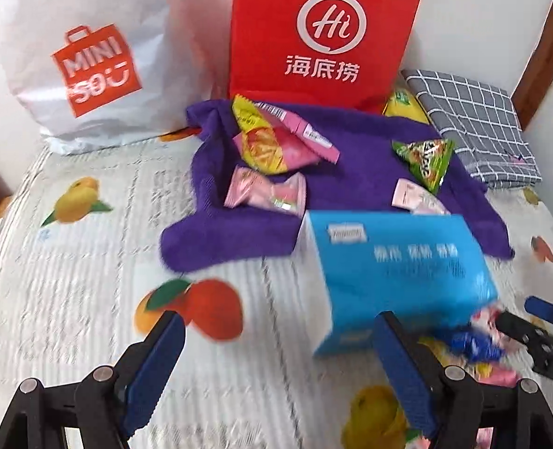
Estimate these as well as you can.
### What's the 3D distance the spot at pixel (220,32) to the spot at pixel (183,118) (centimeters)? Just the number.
15

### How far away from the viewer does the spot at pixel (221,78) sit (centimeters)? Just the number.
38

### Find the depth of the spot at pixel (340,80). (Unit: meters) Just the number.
0.34

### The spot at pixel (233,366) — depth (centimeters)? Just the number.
18

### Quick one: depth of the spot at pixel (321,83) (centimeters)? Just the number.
34

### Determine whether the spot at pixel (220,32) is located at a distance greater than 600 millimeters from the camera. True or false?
False

